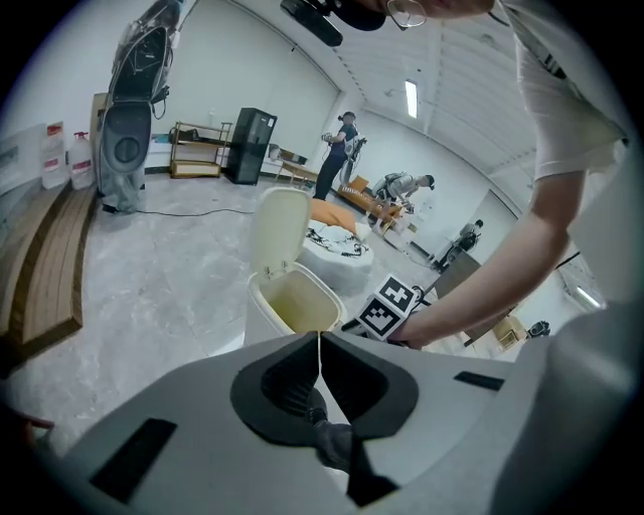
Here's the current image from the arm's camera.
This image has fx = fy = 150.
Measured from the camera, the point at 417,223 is 356.9 cm away.
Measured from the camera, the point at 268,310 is 35.3 cm away.
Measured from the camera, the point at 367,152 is 363.6 cm away.
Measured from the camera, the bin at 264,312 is 35.4 cm away.
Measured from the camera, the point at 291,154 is 312.6 cm away.
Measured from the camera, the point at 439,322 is 19.9 cm away.
